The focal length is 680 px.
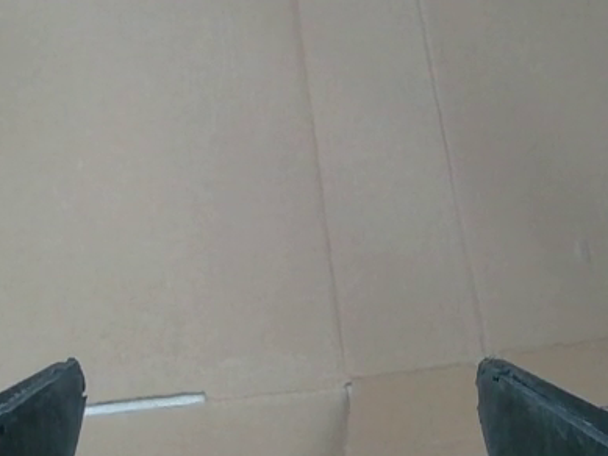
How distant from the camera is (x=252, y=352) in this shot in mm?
295

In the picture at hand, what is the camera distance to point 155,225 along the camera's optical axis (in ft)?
1.020

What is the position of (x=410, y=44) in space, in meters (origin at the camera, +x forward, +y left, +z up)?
(0.334, -0.052, 0.090)

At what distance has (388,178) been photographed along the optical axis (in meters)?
0.315

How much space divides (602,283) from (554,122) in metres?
0.078

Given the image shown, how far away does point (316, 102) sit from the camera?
1.071 ft

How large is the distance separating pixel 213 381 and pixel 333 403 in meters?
0.052

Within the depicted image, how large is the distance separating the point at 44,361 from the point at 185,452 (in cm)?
7.4

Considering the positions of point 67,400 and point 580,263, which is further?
point 580,263

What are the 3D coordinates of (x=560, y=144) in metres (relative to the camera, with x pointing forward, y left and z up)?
(0.319, -0.119, 0.039)

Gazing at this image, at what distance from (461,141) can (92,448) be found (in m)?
0.215

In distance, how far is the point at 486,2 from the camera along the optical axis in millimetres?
341

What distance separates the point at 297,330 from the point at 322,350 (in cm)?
1.4

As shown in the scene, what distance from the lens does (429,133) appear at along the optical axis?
32.1 centimetres

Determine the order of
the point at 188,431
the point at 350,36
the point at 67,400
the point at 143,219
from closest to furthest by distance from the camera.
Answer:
the point at 67,400 < the point at 188,431 < the point at 143,219 < the point at 350,36

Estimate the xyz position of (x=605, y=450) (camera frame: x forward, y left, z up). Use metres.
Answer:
(0.089, -0.040, -0.029)

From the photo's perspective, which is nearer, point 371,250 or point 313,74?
point 371,250

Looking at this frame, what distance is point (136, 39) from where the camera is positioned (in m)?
0.338

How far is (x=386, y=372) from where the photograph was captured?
0.291 meters

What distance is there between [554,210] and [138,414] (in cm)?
20.6

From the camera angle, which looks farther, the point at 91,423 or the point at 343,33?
the point at 343,33

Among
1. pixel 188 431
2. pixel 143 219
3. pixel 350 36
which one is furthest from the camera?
pixel 350 36

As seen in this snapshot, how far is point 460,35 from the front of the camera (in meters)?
0.336
